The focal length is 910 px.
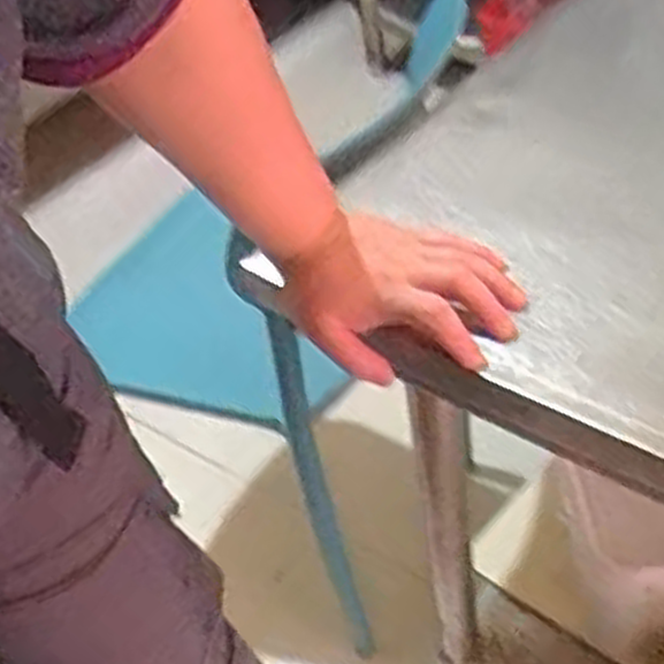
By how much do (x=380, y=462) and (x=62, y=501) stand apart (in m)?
0.751

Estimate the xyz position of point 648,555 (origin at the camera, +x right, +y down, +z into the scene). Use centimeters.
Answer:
(32.4, 22.6, 87.7)

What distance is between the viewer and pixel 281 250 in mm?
584

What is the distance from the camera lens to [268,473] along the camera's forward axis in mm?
1415

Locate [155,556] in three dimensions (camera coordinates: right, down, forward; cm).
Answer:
(-12.2, 16.0, 65.4)

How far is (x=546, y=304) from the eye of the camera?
22.89 inches

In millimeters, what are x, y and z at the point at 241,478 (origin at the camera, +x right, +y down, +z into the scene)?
(-134, 227, 1418)

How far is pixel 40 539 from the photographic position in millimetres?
606

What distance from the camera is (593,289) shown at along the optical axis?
585 mm

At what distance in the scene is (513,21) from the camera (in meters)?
1.872

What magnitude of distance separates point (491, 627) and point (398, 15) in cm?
143.1

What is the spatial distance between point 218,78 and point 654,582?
65.0 cm

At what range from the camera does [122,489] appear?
633 millimetres

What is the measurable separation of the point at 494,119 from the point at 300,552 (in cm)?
82.4

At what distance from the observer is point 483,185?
67.7 cm

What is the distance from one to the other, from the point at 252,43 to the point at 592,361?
256mm

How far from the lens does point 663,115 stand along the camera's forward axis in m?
1.775

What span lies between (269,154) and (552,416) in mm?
214
